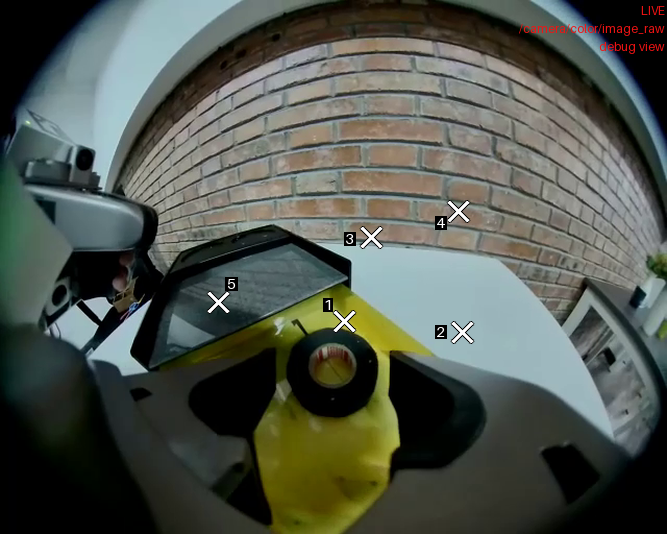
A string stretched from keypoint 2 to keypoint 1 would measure 15.1 cm.
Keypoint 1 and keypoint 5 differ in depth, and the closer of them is keypoint 5.
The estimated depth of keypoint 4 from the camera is 29.8 cm.
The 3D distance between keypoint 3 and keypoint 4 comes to 22.0 cm.
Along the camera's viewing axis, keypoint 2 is 15.8 cm out.
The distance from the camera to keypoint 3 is 38.9 cm.
